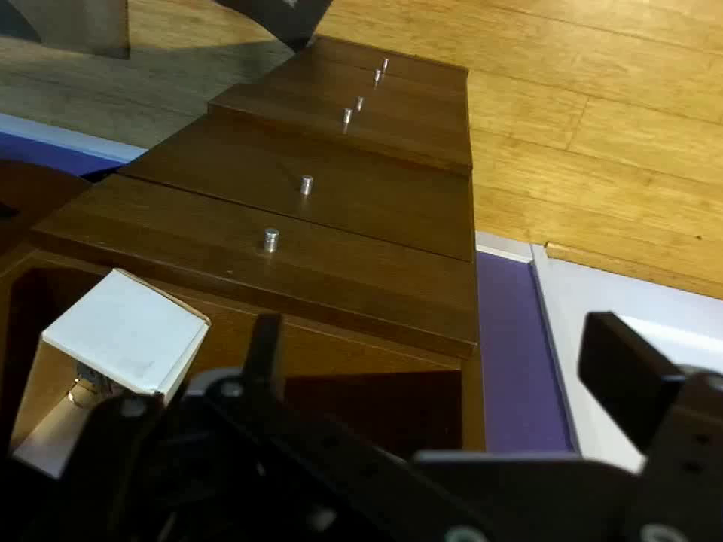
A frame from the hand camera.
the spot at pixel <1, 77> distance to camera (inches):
57
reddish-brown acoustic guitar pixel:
not in the image
